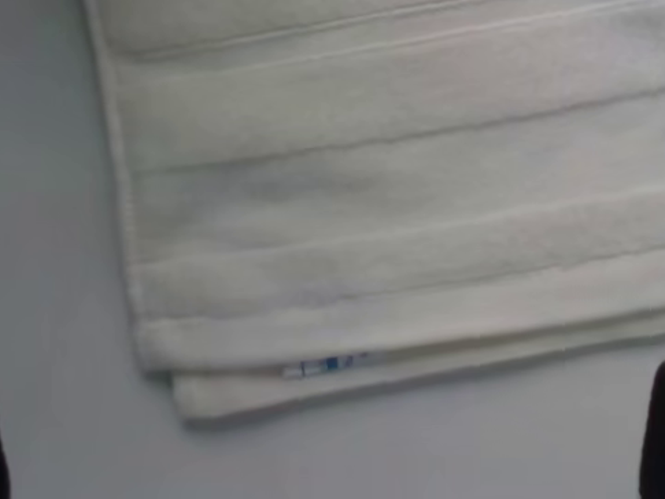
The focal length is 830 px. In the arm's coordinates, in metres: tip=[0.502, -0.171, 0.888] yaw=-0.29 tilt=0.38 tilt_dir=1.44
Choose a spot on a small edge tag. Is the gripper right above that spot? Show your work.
Small edge tag: at (327, 362)
Going straight down, the gripper lands at: (322, 256)
Offset right in the picture ~ 0.002 m
Offset up in the picture ~ -0.033 m
Picture right, in the arm's axes = (cos(yaw), sin(yaw)) = (cos(-0.29), sin(-0.29)) = (0.958, -0.286)
Picture up, in the arm's axes = (-sin(yaw), cos(yaw)) = (0.286, 0.958)
Move = offset right * picture right + offset up * picture up = 0.002 * (0.958, -0.286) + (-0.033) * (0.286, 0.958) = (-0.008, -0.032) m
Target = tip + move = (0.502, -0.171) + (-0.008, -0.032) = (0.494, -0.203) m
Length of the move = sqrt((-0.008)**2 + (-0.032)**2) = 0.033 m
Lined up (within 0.02 m)? 0.033 >= 0.02, so no
